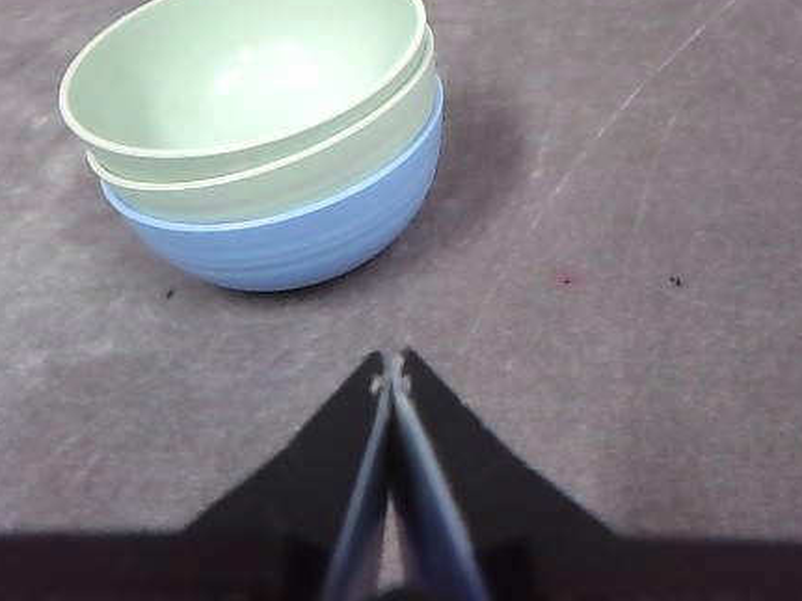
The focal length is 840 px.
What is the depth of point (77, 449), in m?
0.286
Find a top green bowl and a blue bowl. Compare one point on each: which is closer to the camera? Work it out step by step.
Top green bowl: pixel (242, 66), depth ≈ 37.9 cm
Blue bowl: pixel (300, 246), depth ≈ 28.6 cm
Depths: 28.6 < 37.9
Answer: blue bowl
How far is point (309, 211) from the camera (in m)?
0.273
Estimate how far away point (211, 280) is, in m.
0.308
